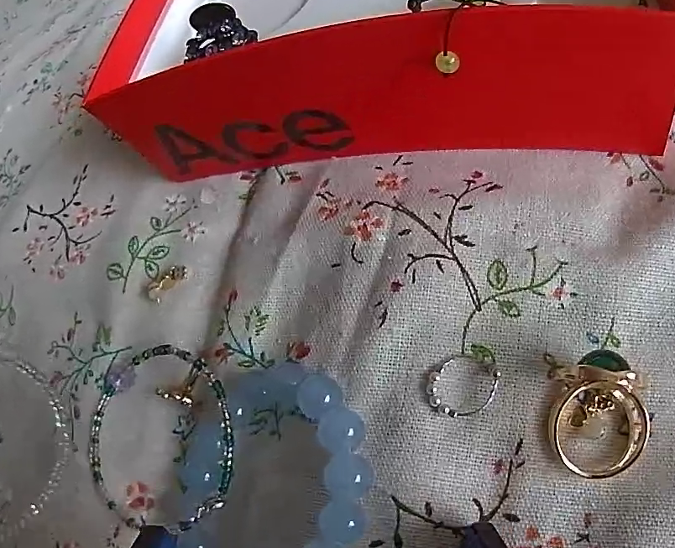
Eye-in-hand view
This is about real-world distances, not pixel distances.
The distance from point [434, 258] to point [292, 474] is 6.9 centimeters.
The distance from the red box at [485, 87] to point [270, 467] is 11.9 centimeters.
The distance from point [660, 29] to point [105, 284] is 19.7 centimeters.
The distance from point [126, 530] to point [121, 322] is 7.5 centimeters.
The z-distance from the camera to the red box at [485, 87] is 12.9 centimeters.
